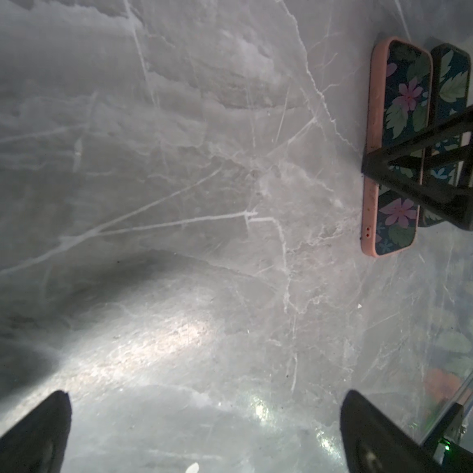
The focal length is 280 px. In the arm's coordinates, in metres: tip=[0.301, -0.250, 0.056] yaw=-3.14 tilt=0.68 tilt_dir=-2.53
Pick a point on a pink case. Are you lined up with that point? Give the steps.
Pink case: pixel (396, 85)
Where the gripper would land, going straight down: (152, 355)
Offset right in the picture ≈ 0.184 m
Offset up in the picture ≈ 0.152 m
Picture right, in the arm's axes = (cos(yaw), sin(yaw)) = (cos(-3.14), sin(-3.14)) = (-1.000, -0.002)
Picture up, in the arm's axes = (-sin(yaw), cos(yaw)) = (0.002, -1.000)
Move = offset right × picture right + offset up × picture up = 0.184 × (-1.000, -0.002) + 0.152 × (0.002, -1.000) = (-0.184, -0.152) m
Target = tip + move = (0.301, -0.250) + (-0.184, -0.152) = (0.117, -0.402) m
Distance to move = √((-0.184)² + (-0.152)²) = 0.239 m
Lined up (within 0.02 m)? 0.239 ≥ 0.02, so no
